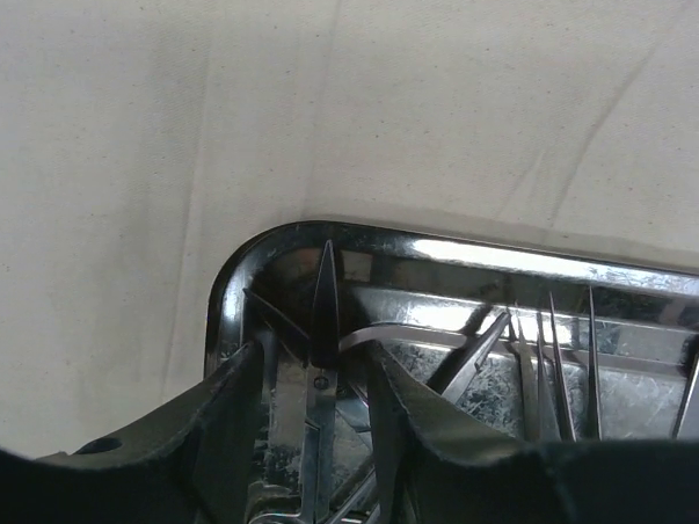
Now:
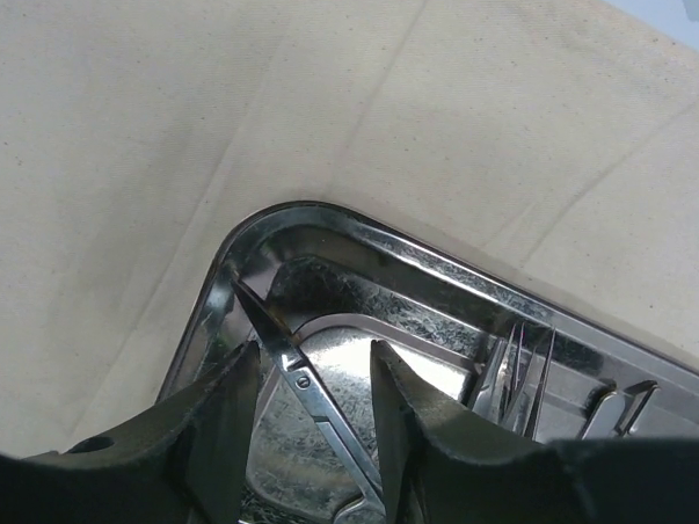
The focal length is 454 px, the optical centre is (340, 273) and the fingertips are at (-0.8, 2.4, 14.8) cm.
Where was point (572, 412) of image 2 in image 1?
[665, 372]
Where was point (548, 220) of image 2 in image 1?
[568, 164]
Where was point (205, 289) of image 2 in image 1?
[211, 332]
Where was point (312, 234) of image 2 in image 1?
[304, 255]
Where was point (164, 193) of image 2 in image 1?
[144, 257]
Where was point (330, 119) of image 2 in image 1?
[285, 131]
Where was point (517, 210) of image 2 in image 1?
[527, 163]
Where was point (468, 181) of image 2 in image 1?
[459, 148]
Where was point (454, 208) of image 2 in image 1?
[452, 182]
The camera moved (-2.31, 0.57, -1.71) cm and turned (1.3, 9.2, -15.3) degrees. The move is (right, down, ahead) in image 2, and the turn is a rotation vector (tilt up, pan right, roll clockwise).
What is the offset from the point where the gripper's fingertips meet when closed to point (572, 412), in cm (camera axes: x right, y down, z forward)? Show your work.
In image 1: (665, 372)
Lens distortion: small
With the camera's turn undone = (665, 372) rotated by (-1.3, -9.2, 15.3) degrees = (533, 440)
Disparity in x = 533 - 572 = -39 px
Pixels from centre = 533 - 340 = 193 px
Depth = (focal length * move right - pixels from centre * move ahead) / disparity = (454 * (-2.31) - 193 * (-1.71)) / (-39) = (-1048.74 - (-330.03)) / (-39) = -718.71 / (-39) = 18.4 cm
Right of the camera = (x - centre x) * depth / focal length = (572 - 340) * 18.4 / 454 = 9.4 cm
Down from the camera = (y - centre y) * depth / focal length = (412 - 273) * 18.4 / 454 = 5.6 cm
Offset = (right, down, depth) - fingertips = (9.4, 5.6, 18.4) - (-0.8, 2.4, 14.8) = (10.2, 3.2, 3.6) cm
Between the fingers? no
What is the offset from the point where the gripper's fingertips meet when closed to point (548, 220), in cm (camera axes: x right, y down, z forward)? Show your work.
In image 1: (568, 164)
Lens distortion: small
With the camera's turn undone = (568, 164) rotated by (-1.3, -9.2, 15.3) degrees = (500, 232)
Disparity in x = 500 - 548 = -48 px
Pixels from centre = 500 - 340 = 160 px
Depth = (focal length * move right - pixels from centre * move ahead) / disparity = (454 * (-2.31) - 160 * (-1.71)) / (-48) = (-1048.74 - (-273.6)) / (-48) = -775.14 / (-48) = 16.1 cm
Right of the camera = (x - centre x) * depth / focal length = (548 - 340) * 16.1 / 454 = 7.4 cm
Down from the camera = (y - centre y) * depth / focal length = (220 - 273) * 16.1 / 454 = -1.9 cm
Offset = (right, down, depth) - fingertips = (7.4, -1.9, 16.1) - (-0.8, 2.4, 14.8) = (8.2, -4.3, 1.3) cm
Between the fingers? no
